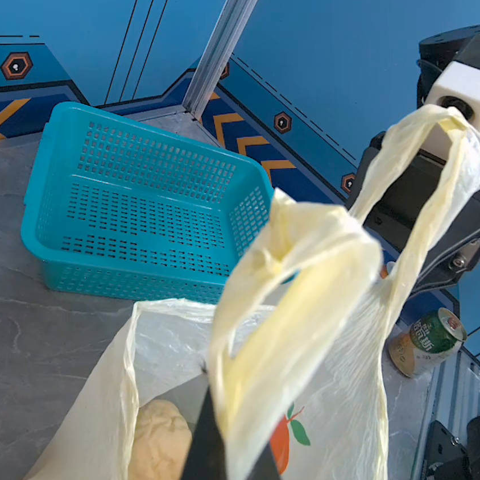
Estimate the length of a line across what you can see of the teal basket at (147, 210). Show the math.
Real size ≈ 25.3 cm
Edge pixels: (116, 297), (168, 133)
Size in pixels = √((168 − 116)² + (297 − 133)²) = 172 px
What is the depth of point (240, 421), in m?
0.076
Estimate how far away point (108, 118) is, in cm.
56.9
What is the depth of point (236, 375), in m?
0.077
